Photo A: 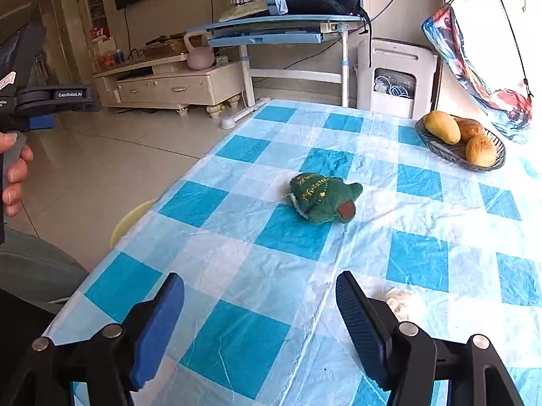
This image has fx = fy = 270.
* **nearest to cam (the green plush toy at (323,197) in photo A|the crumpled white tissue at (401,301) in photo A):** the crumpled white tissue
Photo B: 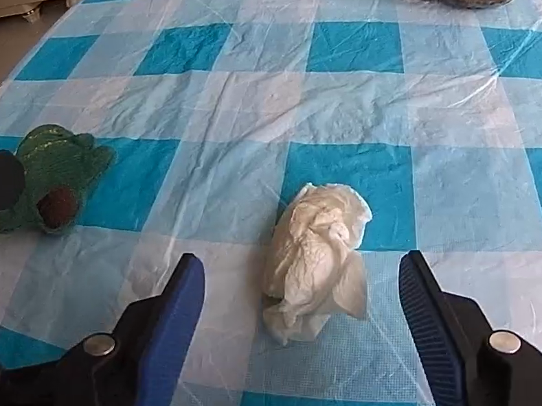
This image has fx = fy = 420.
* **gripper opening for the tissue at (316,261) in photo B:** 33 mm
